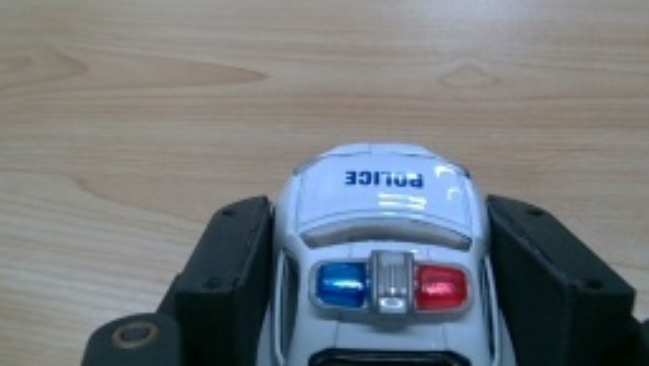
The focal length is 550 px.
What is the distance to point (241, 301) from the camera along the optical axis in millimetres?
71

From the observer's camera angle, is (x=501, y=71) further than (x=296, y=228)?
Yes

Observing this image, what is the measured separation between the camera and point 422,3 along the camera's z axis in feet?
0.715

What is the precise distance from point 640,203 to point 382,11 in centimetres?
11.6

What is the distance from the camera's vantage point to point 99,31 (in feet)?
0.745

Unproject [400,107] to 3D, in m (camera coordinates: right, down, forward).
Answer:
(0.026, -0.026, 0.192)

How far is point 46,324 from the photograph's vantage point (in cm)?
16.2

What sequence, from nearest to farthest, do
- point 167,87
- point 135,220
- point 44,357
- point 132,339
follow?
point 132,339 < point 44,357 < point 135,220 < point 167,87

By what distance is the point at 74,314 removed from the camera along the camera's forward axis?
16.3cm

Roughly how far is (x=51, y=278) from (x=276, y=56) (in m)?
0.110

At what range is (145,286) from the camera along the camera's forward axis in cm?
16.5

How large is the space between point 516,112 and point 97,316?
0.149 metres

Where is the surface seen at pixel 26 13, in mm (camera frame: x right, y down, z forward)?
(-127, -72, 238)

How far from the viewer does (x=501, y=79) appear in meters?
0.195

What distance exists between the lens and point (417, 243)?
0.080 meters

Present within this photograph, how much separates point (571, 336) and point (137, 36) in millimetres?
203

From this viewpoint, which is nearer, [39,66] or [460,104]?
[460,104]

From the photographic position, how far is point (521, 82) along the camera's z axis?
193 millimetres

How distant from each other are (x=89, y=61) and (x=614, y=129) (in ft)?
0.636

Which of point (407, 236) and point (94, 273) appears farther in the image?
point (94, 273)

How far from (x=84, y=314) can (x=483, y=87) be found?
15.0 centimetres

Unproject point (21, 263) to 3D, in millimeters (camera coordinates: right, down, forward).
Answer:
(-96, 26, 174)

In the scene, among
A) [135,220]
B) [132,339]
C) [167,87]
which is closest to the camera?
[132,339]
